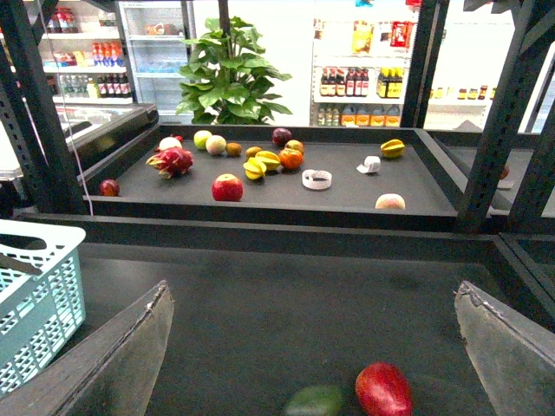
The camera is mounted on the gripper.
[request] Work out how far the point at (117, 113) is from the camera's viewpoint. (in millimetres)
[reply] 1477
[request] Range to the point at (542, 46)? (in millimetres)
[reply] 612
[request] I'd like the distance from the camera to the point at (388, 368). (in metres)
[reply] 0.506
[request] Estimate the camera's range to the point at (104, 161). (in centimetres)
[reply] 116.9
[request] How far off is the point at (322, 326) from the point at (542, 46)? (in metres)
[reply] 0.645
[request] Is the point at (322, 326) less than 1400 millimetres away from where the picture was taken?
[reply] yes
